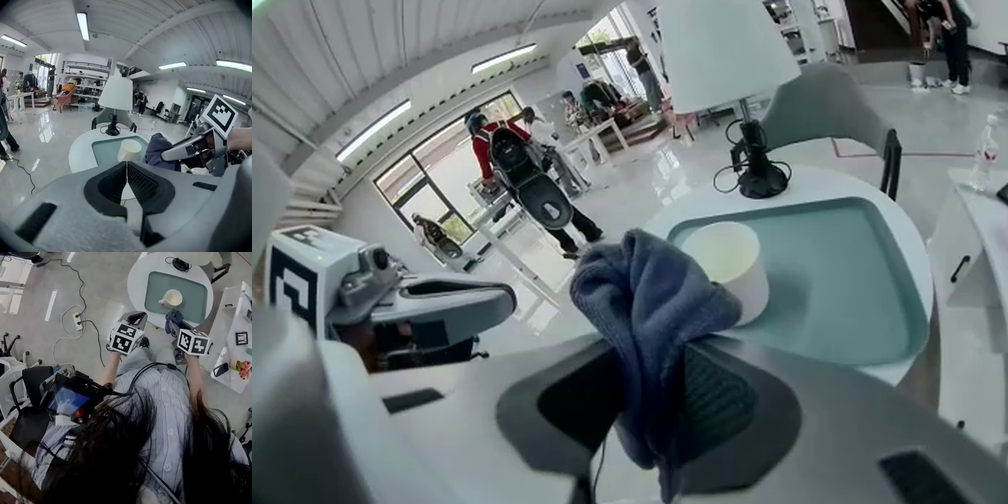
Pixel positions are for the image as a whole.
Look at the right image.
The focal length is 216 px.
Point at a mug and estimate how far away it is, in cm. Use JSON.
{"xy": [735, 269], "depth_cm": 18.4}
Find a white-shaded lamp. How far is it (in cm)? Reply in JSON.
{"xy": [735, 60], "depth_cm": 22.3}
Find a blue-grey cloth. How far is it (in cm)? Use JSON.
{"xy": [644, 304], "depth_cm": 9.7}
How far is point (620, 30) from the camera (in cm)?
402.2
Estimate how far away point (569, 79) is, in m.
4.42
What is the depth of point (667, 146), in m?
3.10
